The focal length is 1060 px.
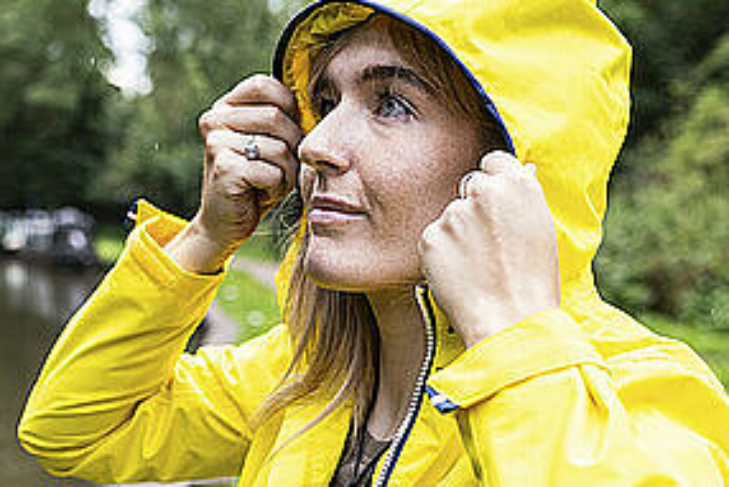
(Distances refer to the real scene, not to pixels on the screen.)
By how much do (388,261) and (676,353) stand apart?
35 cm

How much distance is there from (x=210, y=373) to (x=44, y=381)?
28cm

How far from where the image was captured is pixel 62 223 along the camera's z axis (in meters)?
30.5

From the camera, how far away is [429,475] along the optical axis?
4.04 feet

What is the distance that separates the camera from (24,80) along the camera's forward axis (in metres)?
36.6

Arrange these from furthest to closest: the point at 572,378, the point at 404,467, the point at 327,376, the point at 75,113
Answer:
the point at 75,113
the point at 327,376
the point at 404,467
the point at 572,378

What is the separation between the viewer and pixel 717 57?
60.6 feet

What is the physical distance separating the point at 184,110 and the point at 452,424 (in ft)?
50.2

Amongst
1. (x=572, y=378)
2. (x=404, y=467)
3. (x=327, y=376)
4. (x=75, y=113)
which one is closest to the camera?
(x=572, y=378)

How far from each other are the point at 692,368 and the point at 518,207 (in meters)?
0.29

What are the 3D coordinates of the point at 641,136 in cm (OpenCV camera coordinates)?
(535, -206, 2133)

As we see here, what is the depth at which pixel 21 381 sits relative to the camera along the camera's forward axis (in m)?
10.9

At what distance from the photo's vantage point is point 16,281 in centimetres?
2411

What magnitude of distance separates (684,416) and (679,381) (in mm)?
43

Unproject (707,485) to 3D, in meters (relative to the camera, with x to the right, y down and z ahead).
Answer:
(0.35, 0.25, 1.11)

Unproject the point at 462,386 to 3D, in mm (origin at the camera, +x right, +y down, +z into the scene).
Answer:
(96, 142, 1053)

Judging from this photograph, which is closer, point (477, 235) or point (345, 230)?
point (477, 235)

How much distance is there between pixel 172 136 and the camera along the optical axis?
1510cm

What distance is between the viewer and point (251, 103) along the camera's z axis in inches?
60.1

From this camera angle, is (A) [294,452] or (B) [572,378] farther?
(A) [294,452]

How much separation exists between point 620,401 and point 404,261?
1.06ft

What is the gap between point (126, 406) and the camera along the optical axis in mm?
1659

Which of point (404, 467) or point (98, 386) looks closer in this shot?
point (404, 467)
